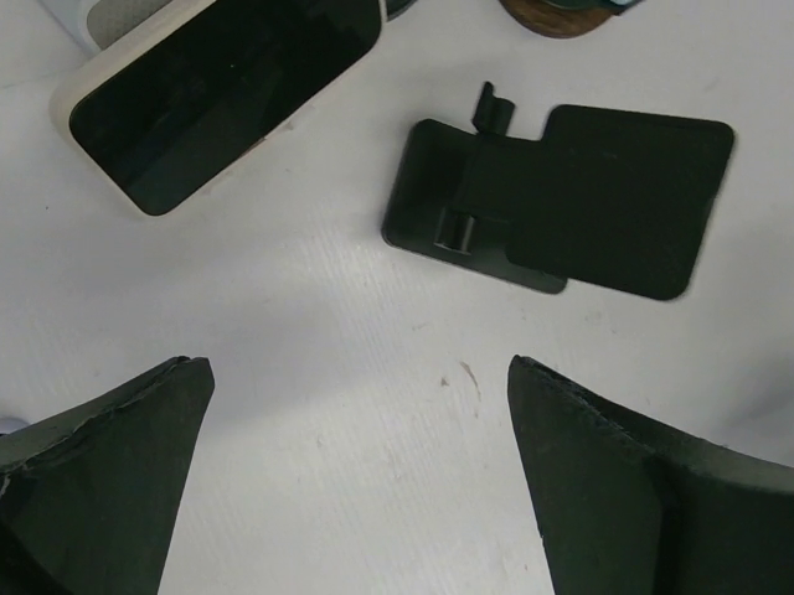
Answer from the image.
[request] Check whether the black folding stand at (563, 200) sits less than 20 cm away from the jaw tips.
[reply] Yes.
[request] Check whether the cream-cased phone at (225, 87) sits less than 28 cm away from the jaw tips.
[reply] Yes.
